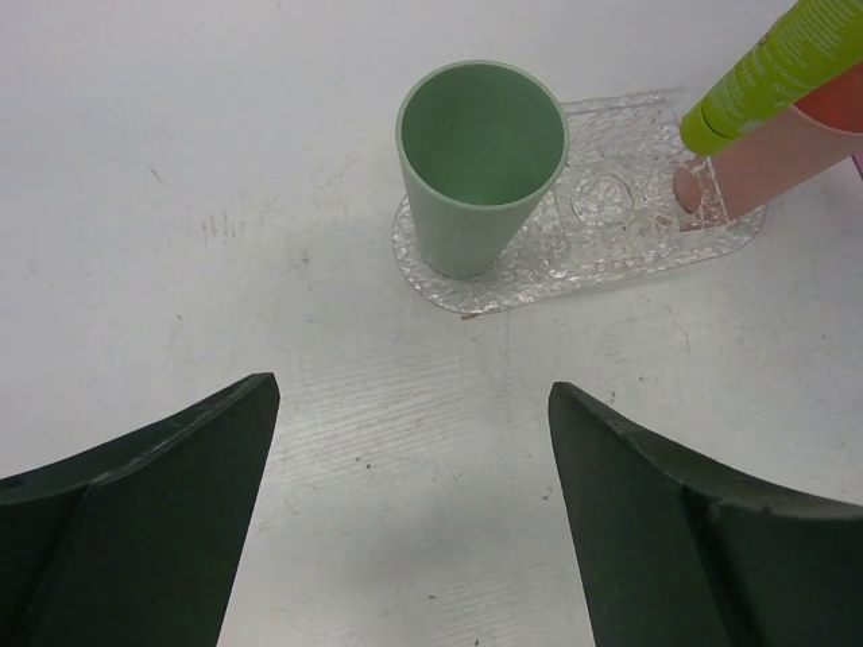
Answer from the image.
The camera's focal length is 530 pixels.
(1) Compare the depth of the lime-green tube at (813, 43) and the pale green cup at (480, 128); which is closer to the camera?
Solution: The lime-green tube
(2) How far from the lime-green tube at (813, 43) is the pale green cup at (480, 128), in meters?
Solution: 0.161 m
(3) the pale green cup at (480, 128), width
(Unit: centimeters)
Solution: 8.3 cm
